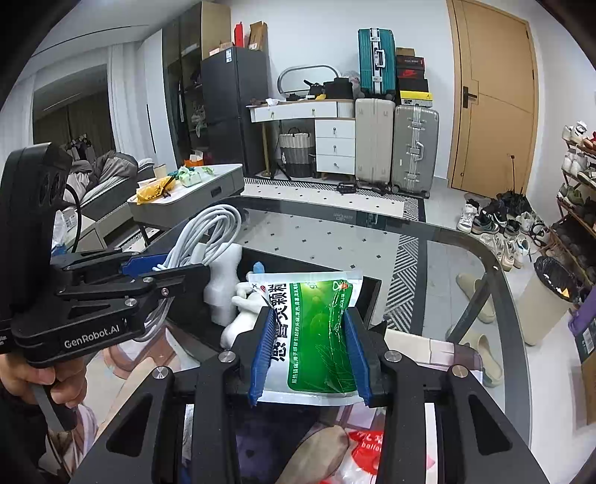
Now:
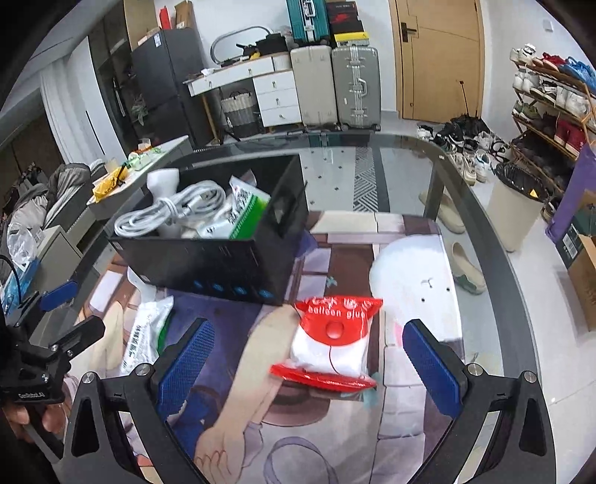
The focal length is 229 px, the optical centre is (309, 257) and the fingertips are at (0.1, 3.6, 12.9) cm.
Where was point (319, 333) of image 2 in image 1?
[367, 464]
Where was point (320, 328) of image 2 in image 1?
[368, 461]
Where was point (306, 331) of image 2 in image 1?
[356, 462]
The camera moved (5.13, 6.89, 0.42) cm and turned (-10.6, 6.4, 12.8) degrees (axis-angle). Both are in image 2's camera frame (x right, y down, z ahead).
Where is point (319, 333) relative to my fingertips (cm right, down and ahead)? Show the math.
Same point in image 1: (367, 464)
Lens distortion: too large to triangulate
Depth by eye ≈ 13.8 cm
Right of the camera ≈ 0.7 cm
Down from the camera ≈ 4.7 cm
Offset = (right, down, depth) − fingertips = (0.7, 4.7, 13.8) − (0.1, 3.6, 12.9) = (0.6, 1.1, 0.9) cm
If I closed now, would that point be between the fingertips? maybe
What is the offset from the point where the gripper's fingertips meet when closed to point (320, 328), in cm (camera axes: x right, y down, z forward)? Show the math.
Same point in image 1: (368, 461)
Lens distortion: too large to triangulate
Depth by eye ≈ 13.9 cm
Right of the camera = (x − centre x) × depth / focal length = (320 − 309) × 13.9 / 229 = 0.7 cm
Down from the camera = (y − centre y) × depth / focal length = (328 − 257) × 13.9 / 229 = 4.3 cm
Offset = (right, down, depth) − fingertips = (0.7, 4.3, 13.9) − (0.1, 3.6, 12.9) = (0.6, 0.7, 1.0) cm
If I closed now, would that point be between the fingertips? maybe
